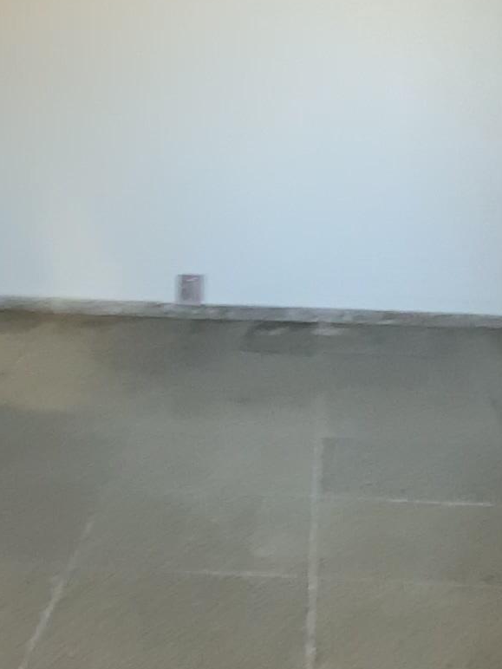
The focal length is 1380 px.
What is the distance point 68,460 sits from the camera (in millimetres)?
4702

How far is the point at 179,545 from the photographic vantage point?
4017 millimetres

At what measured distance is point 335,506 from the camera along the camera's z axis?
14.3 feet

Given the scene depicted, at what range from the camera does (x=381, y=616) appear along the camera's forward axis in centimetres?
358
